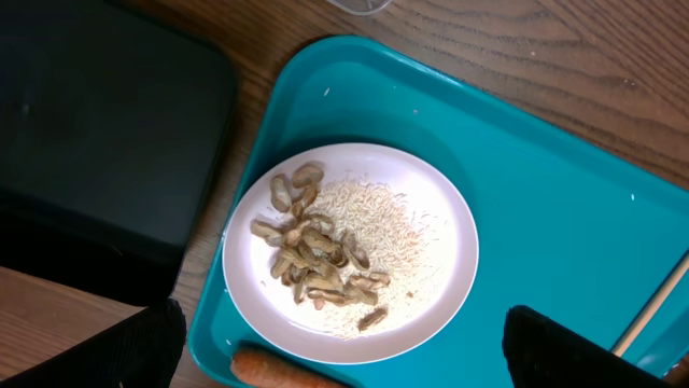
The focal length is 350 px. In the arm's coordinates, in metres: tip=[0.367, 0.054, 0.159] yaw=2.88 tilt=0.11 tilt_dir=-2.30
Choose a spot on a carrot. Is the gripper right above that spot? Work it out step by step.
Carrot: pixel (259, 368)
Where the gripper would land: (333, 163)
Error right in the image ≈ -0.063 m
Error up in the image ≈ -0.174 m
Image right, in the arm's axes = (cos(yaw), sin(yaw)) = (cos(2.88), sin(2.88)) = (-0.966, 0.259)
Image up, in the arm's axes = (-sin(yaw), cos(yaw)) = (-0.259, -0.966)
Move = error right × image right + error up × image up = -0.063 × (-0.966, 0.259) + (-0.174) × (-0.259, -0.966) = (0.106, 0.152) m
New position = tip + move = (0.367, 0.054) + (0.106, 0.152) = (0.473, 0.206) m
Length of the move = √(0.106² + 0.152²) = 0.185 m
Lined up (within 0.02 m)? 0.185 ≥ 0.02, so no
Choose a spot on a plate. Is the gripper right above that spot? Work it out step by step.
Plate: pixel (377, 163)
Where the gripper would land: (333, 163)
Error right in the image ≈ 0.030 m
Error up in the image ≈ 0.001 m
Image right, in the arm's axes = (cos(yaw), sin(yaw)) = (cos(2.88), sin(2.88)) = (-0.966, 0.259)
Image up, in the arm's axes = (-sin(yaw), cos(yaw)) = (-0.259, -0.966)
Move = error right × image right + error up × image up = 0.030 × (-0.966, 0.259) + 0.001 × (-0.259, -0.966) = (-0.029, 0.007) m
New position = tip + move = (0.367, 0.054) + (-0.029, 0.007) = (0.338, 0.061) m
Length of the move = √((-0.029)² + 0.007²) = 0.030 m
Lined up (within 0.02 m)? 0.030 ≥ 0.02, so no
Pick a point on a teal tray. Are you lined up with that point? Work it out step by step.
Teal tray: pixel (582, 220)
Where the gripper would land: (333, 163)
Error right in the image ≈ 0.195 m
Error up in the image ≈ -0.047 m
Image right, in the arm's axes = (cos(yaw), sin(yaw)) = (cos(2.88), sin(2.88)) = (-0.966, 0.259)
Image up, in the arm's axes = (-sin(yaw), cos(yaw)) = (-0.259, -0.966)
Move = error right × image right + error up × image up = 0.195 × (-0.966, 0.259) + (-0.047) × (-0.259, -0.966) = (-0.176, 0.096) m
New position = tip + move = (0.367, 0.054) + (-0.176, 0.096) = (0.191, 0.150) m
Length of the move = √((-0.176)² + 0.096²) = 0.200 m
Lined up (within 0.02 m)? 0.200 ≥ 0.02, so no
